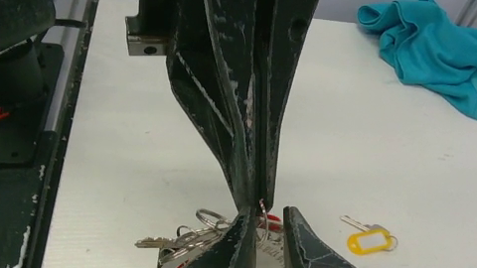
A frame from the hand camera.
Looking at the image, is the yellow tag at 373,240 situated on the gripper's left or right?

right

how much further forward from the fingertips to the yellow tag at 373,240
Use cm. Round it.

~11 centimeters

